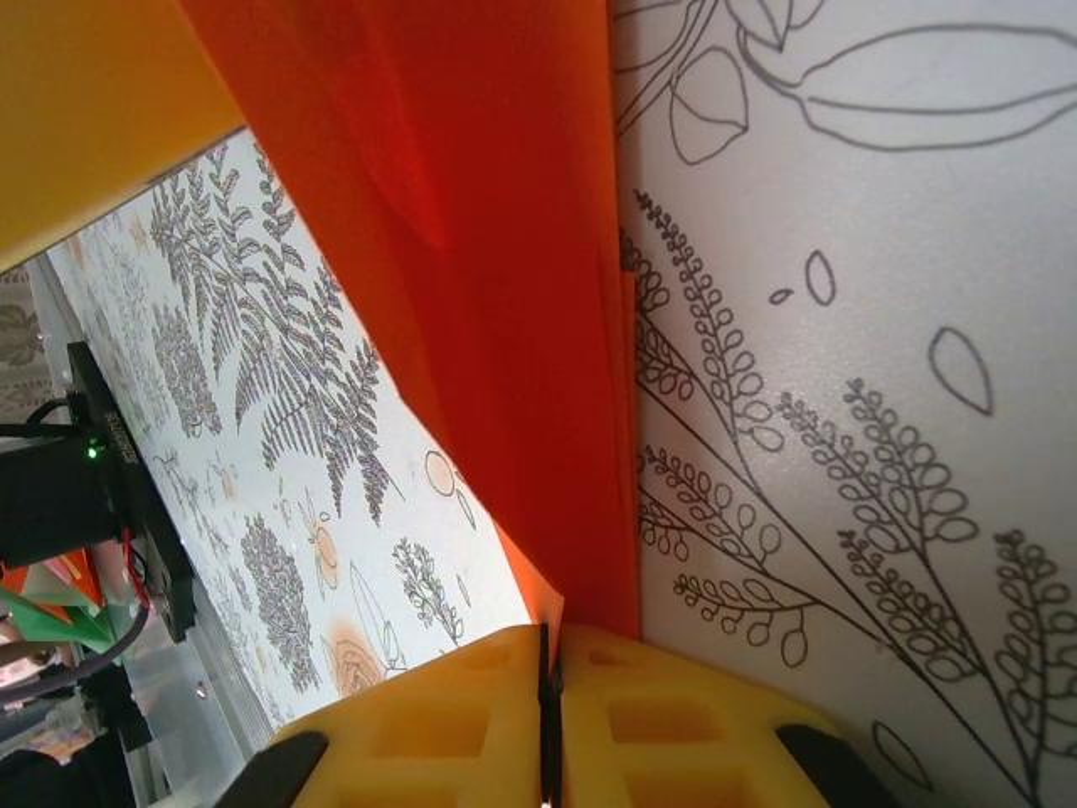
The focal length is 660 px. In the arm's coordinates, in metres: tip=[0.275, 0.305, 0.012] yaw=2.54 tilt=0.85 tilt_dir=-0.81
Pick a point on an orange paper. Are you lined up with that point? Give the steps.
Orange paper: at (487, 270)
Spot straight below the gripper: (568, 643)
Offset right in the picture ~ 0.000 m
Offset up in the picture ~ 0.055 m
Picture right, in the arm's axes = (cos(yaw), sin(yaw)) = (cos(2.54), sin(2.54)) = (-0.824, 0.566)
Picture up, in the arm's axes = (-sin(yaw), cos(yaw)) = (-0.566, -0.824)
Move = offset right * picture right + offset up * picture up = 0.000 * (-0.824, 0.566) + 0.055 * (-0.566, -0.824) = (-0.031, -0.045) m
Goal = tip + move = (0.275, 0.305) + (-0.031, -0.045) = (0.244, 0.260) m
Length of the move = sqrt((-0.031)**2 + (-0.045)**2) = 0.055 m
Lined up (within 0.02 m)? 0.055 >= 0.02, so no
